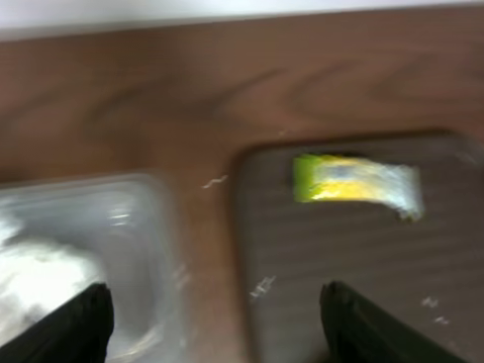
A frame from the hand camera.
### Please report the left/right offset of the brown serving tray located at (440, 267) from the gripper. (in centimetres)
Right: 22.5 cm.

### What is the forward (approach-axis) distance from the jaw tips to the brown serving tray located at (440, 267)? (in centimetres)
Approximately 18.4 cm.

